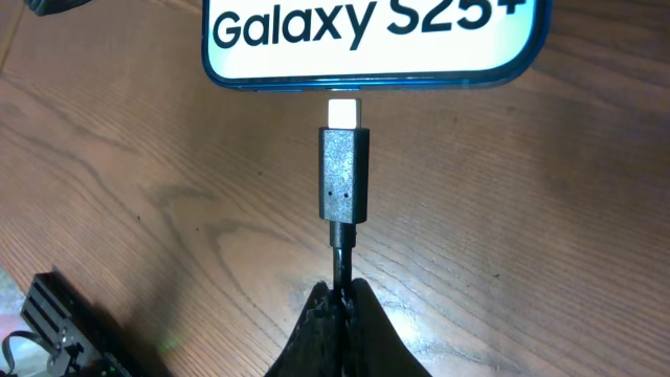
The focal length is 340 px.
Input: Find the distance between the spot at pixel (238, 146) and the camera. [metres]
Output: It's roughly 0.349 m from the lens.
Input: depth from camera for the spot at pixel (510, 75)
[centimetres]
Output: It's roughly 6.5 cm from the lens.
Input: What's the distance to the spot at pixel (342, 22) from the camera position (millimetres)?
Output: That's 74 mm.
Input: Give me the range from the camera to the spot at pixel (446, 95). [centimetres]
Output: Approximately 26.5 cm.
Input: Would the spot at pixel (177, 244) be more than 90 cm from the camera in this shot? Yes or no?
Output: no
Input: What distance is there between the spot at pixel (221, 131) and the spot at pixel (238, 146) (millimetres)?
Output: They're about 30 mm apart.
